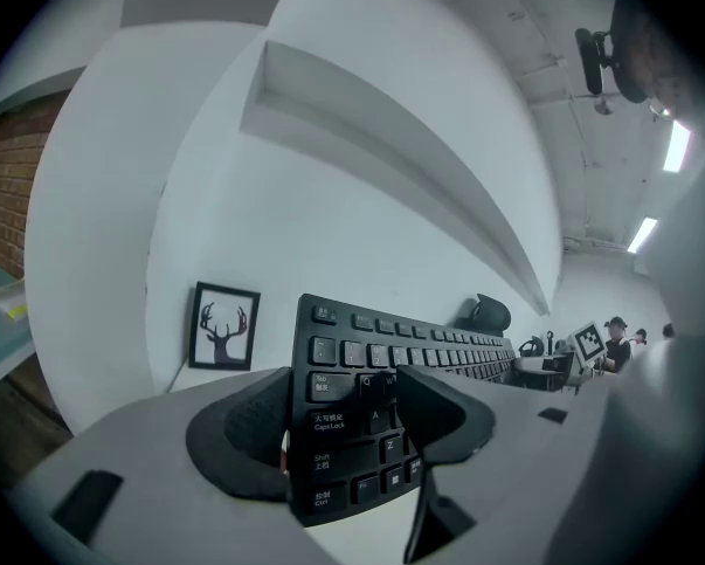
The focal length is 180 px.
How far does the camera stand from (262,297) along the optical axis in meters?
0.414

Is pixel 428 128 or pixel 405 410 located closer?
pixel 405 410

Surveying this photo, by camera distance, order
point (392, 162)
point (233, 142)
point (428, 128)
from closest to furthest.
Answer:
point (233, 142) → point (428, 128) → point (392, 162)

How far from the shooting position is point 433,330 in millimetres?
125

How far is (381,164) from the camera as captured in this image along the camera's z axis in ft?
1.610

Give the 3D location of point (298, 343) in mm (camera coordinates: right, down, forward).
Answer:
(-28, 32, 88)

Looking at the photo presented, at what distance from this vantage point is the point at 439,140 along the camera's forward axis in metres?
0.379

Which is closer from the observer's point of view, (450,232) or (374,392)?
(374,392)

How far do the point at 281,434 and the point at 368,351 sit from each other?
0.213 feet

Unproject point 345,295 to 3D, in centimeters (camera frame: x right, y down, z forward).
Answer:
(-2.1, 3.8, 52.2)

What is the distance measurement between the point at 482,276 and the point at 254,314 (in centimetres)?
111.4

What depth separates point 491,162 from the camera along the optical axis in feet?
1.647

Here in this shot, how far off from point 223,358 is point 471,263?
106.9cm

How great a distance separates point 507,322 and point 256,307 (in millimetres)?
1246

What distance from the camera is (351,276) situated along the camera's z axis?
0.519 m

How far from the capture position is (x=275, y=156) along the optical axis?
0.359 metres

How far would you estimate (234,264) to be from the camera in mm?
371

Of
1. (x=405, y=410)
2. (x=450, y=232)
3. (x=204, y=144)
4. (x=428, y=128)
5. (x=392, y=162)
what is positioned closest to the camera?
(x=405, y=410)

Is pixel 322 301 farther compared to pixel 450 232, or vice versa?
pixel 450 232

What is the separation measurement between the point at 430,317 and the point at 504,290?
920 millimetres

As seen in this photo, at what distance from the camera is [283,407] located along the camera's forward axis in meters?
0.071

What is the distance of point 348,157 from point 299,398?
555 mm

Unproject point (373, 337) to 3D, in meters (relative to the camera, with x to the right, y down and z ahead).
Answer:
(0.013, 0.034, 0.105)
